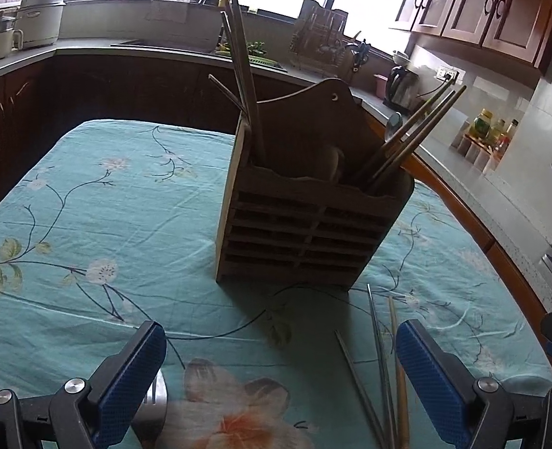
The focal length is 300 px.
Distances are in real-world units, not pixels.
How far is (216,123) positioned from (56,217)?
3.484 ft

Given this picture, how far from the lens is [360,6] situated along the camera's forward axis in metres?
1.524

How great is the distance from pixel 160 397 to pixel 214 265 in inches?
5.58

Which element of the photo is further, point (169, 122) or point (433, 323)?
point (169, 122)

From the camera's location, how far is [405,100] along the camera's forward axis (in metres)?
1.296

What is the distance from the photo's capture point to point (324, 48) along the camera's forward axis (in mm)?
1364

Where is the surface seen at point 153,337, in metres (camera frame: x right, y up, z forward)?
(-0.044, -0.040, 0.095)

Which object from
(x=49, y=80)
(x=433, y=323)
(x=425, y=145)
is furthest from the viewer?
(x=49, y=80)

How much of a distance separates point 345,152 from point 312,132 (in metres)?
0.037

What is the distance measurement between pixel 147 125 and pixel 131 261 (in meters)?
0.333

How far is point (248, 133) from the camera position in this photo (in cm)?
19.6

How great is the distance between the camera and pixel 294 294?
277 millimetres

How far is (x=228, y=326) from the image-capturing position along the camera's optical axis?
0.230 m

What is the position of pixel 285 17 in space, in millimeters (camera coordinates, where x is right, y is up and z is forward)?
(51, 1268, 1496)

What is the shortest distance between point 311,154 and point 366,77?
5.366 ft

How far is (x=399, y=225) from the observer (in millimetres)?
449

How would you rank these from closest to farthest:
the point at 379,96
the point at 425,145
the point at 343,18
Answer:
1. the point at 425,145
2. the point at 343,18
3. the point at 379,96

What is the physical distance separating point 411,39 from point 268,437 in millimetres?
2294

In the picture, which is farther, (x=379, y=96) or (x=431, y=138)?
(x=379, y=96)

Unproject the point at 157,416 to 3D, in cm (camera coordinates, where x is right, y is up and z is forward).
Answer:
(-7.4, -11.7, 14.5)

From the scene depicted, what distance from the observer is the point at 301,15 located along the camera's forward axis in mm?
1269

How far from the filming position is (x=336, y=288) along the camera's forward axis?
0.299m

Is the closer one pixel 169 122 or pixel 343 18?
pixel 169 122
